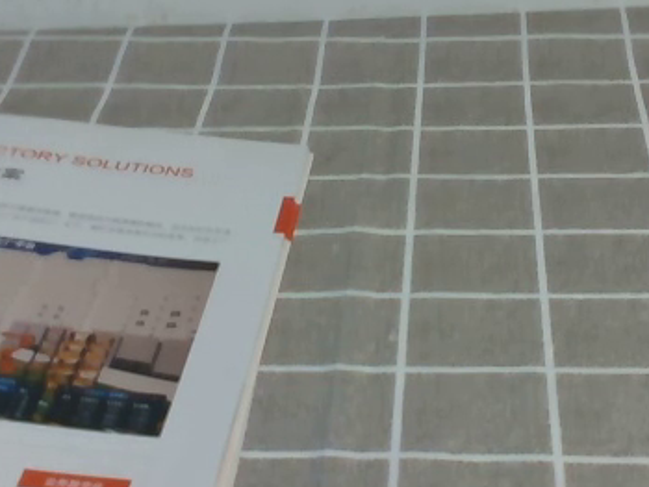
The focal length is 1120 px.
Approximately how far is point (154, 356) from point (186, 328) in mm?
17

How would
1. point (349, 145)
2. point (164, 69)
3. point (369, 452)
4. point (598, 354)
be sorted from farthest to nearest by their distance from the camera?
point (164, 69) > point (349, 145) > point (598, 354) > point (369, 452)

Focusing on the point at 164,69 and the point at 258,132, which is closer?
the point at 258,132

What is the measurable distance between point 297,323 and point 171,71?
0.657 feet

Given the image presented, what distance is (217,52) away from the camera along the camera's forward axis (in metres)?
0.554

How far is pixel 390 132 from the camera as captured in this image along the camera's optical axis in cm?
48.4

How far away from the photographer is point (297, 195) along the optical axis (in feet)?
1.465

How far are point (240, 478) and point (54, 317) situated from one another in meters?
0.101

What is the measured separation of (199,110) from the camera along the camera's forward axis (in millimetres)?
509

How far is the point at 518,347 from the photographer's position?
365 mm

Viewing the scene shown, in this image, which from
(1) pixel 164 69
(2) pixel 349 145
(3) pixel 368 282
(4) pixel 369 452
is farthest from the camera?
(1) pixel 164 69

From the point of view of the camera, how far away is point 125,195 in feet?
1.473

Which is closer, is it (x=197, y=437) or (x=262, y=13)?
(x=197, y=437)

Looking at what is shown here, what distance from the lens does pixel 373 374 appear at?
35.8 centimetres

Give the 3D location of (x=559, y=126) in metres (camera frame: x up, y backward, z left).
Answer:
(0.050, -0.482, -0.100)

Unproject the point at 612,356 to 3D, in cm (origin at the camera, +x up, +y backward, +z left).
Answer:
(-3.6, -35.9, -9.3)

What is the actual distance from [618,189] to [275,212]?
5.29 inches

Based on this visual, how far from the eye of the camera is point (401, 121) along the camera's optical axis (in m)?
0.493

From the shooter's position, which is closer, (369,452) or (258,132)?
(369,452)

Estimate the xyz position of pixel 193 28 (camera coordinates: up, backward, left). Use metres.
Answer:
(0.107, -0.576, 0.065)

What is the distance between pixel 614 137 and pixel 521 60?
0.258ft

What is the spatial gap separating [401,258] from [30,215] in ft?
0.472

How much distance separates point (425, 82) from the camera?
1.705 ft
